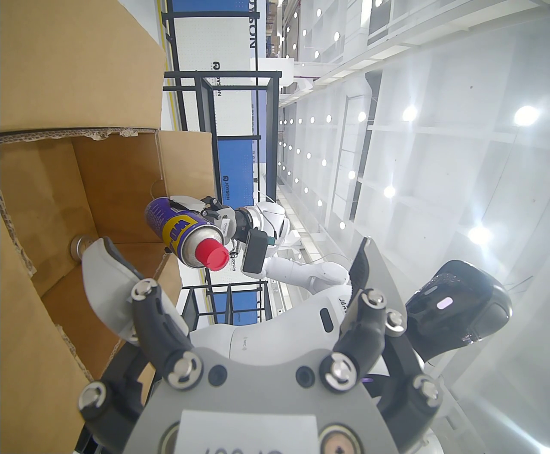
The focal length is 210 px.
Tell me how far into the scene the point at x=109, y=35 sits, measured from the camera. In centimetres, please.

It's 17.2 centimetres away.

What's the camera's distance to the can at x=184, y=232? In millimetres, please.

254 millimetres or so.

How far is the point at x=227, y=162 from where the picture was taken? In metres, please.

Somewhere near 3.059 metres.

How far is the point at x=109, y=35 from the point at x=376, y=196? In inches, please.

It comes to 208.5 inches.

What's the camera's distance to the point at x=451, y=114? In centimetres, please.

Somewhere near 316.4 centimetres.

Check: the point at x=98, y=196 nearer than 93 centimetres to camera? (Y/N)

Y.

